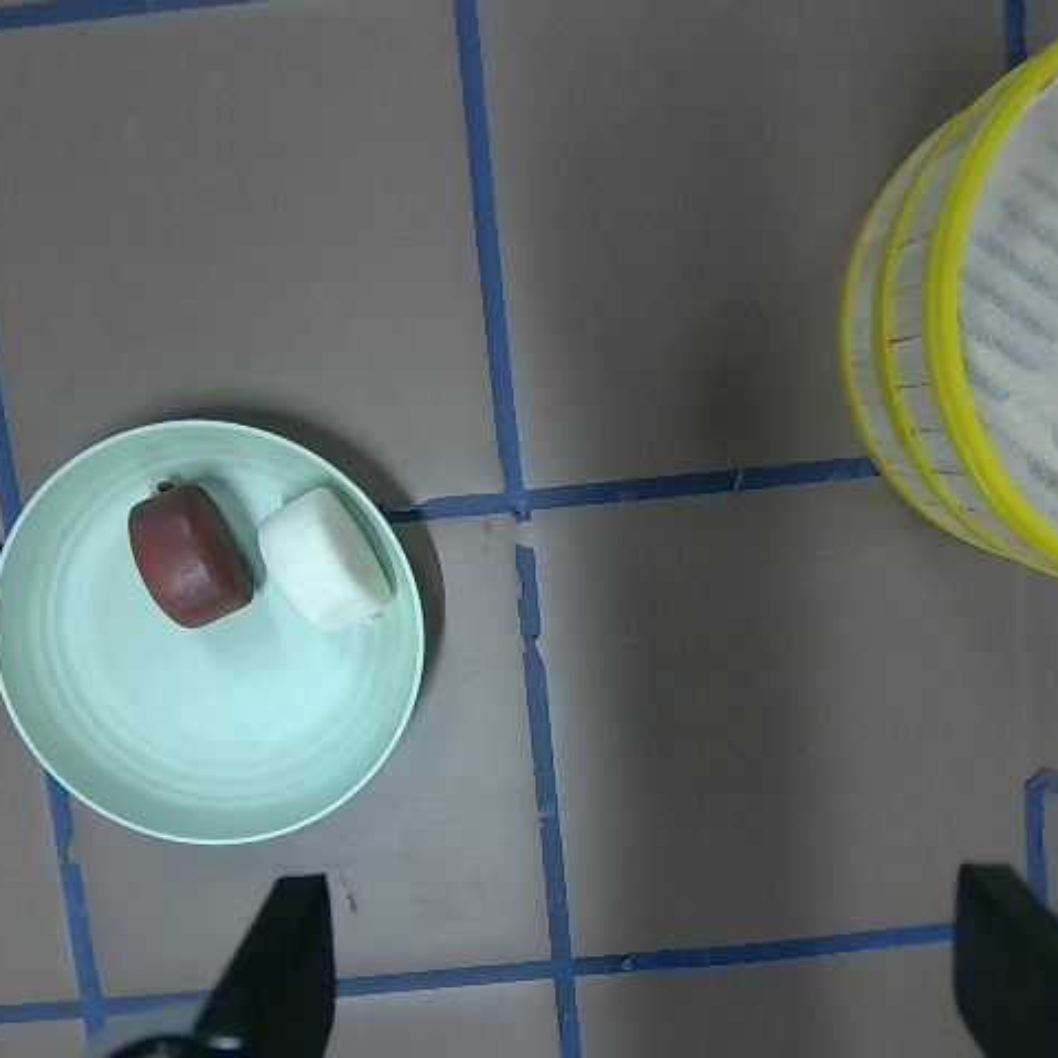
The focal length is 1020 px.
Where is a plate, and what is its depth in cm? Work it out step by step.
Position in the image: (221, 748)
Opposite edges: (51, 477), (361, 787)
Size in the image = sqrt((361 - 51)^2 + (787 - 477)^2) = 438 px
Real size: about 19.8 cm
Depth = focal length * real size / size in the image = 1020 * 19.8 / 438 = 46.1 cm
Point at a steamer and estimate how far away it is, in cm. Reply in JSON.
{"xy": [902, 397], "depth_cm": 39.6}
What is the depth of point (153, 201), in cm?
46.9
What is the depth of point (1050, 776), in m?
0.501
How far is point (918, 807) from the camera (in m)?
0.504
